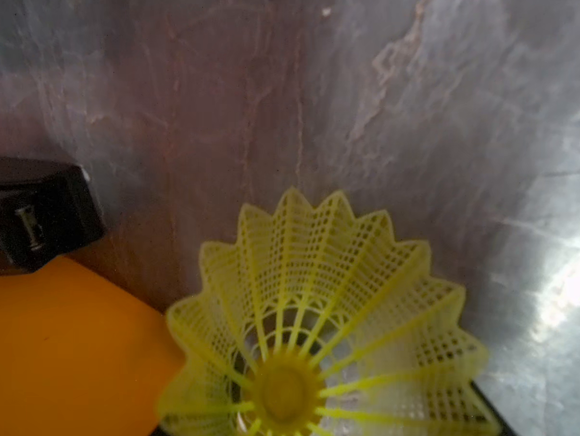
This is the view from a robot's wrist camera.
The black stapler seen at column 6, row 212 lies roughly 111 mm from the fingertips.
